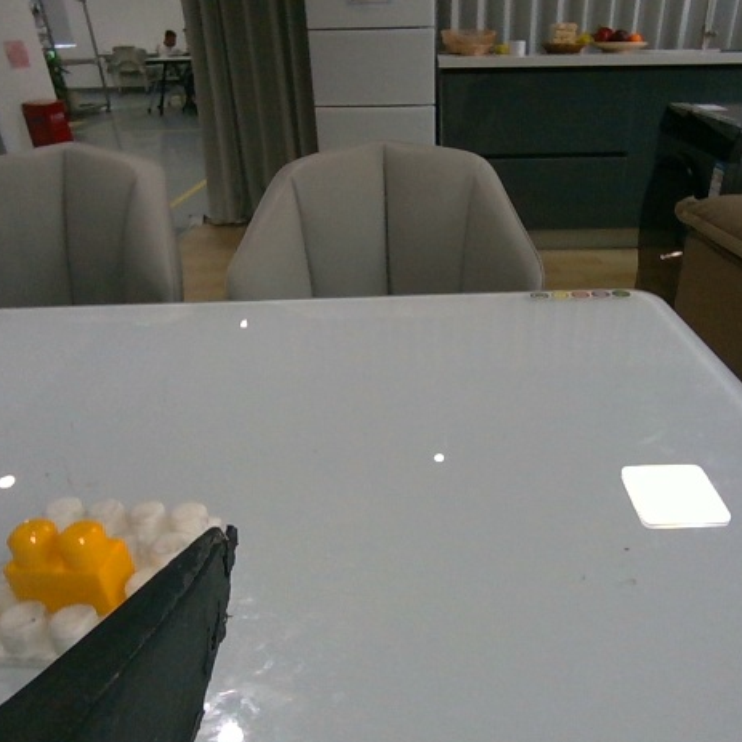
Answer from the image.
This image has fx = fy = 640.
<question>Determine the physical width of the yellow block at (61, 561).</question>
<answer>About 5.0 cm.</answer>
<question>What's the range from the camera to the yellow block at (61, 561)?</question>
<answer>About 38.4 cm.</answer>
